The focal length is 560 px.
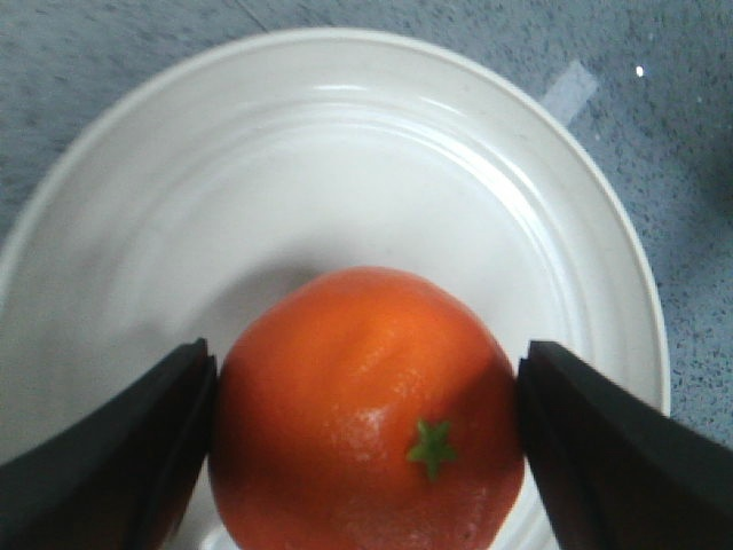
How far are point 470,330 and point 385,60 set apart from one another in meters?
0.103

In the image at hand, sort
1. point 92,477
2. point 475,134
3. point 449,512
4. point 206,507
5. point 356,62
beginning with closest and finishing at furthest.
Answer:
point 92,477 → point 449,512 → point 206,507 → point 356,62 → point 475,134

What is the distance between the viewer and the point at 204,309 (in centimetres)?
16.8

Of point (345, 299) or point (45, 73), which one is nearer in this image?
point (345, 299)

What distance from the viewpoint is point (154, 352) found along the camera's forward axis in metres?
0.161

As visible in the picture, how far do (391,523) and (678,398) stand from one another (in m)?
0.175

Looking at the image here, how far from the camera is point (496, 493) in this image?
104 millimetres

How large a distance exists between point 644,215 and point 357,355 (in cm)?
18.0

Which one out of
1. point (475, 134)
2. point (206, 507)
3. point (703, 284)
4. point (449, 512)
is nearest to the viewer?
point (449, 512)

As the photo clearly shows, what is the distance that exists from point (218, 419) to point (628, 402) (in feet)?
0.243

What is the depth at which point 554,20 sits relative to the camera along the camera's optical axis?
0.241 meters

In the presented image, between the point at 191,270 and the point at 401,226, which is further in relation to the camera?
the point at 401,226

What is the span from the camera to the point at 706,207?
247mm

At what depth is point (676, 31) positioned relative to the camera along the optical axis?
0.264m

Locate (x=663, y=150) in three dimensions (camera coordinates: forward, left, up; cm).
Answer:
(24.6, -12.9, 4.3)

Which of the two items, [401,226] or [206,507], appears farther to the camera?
[401,226]

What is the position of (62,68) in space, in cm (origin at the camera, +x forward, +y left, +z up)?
(17.0, 9.1, 5.4)

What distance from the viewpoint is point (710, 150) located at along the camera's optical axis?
25.5 cm

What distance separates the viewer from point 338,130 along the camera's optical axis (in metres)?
0.189

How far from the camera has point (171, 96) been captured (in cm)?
15.4

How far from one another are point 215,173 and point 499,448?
0.390ft

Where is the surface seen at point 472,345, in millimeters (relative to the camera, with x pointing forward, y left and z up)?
(112, -21, -19)

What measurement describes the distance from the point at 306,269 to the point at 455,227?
2.30 inches
